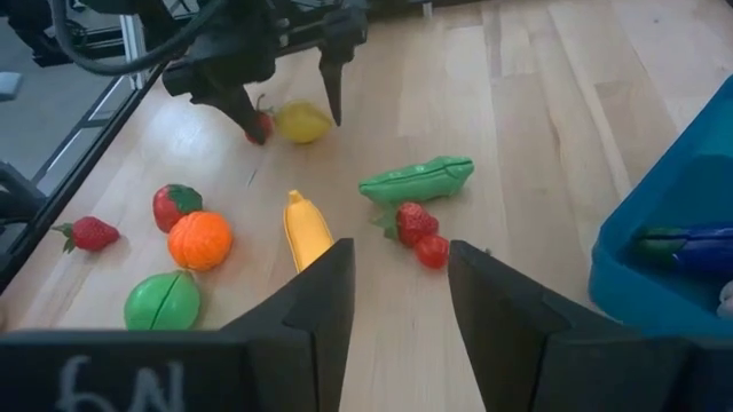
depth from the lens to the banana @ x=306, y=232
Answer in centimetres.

The camera is 28.6 centimetres from the banana @ x=306, y=232.

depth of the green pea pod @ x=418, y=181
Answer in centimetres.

The camera is 30.1 centimetres from the green pea pod @ x=418, y=181.

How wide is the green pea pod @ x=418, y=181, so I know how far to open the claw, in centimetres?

That'd be about 3.0 centimetres.

